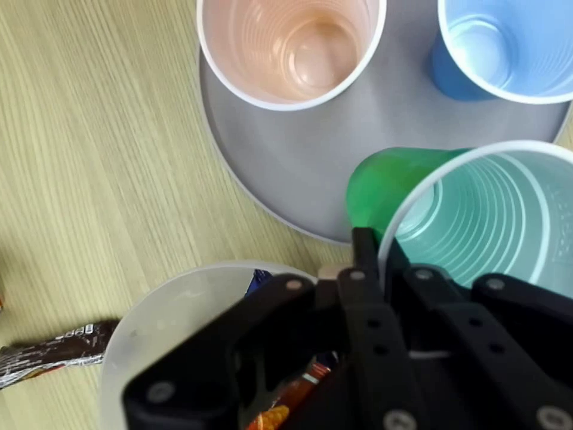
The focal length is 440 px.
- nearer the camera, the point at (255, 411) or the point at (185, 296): the point at (255, 411)
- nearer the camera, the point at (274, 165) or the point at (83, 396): the point at (274, 165)
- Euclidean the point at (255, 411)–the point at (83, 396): 0.366 meters
